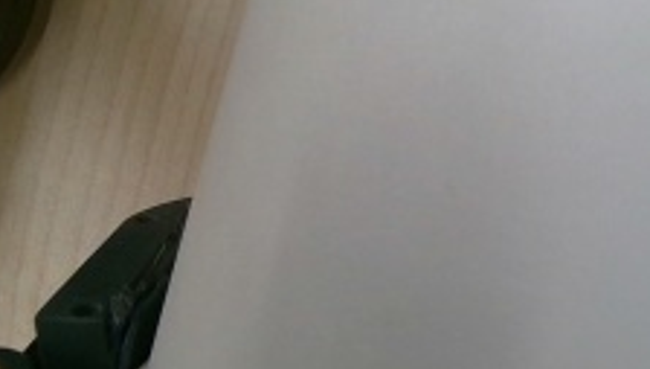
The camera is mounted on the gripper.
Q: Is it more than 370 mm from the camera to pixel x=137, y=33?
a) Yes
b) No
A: b)
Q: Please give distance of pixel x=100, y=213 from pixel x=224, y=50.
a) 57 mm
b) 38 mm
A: a)
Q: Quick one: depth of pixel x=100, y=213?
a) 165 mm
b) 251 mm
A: a)
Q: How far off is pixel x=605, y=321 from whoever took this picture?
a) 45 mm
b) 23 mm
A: a)
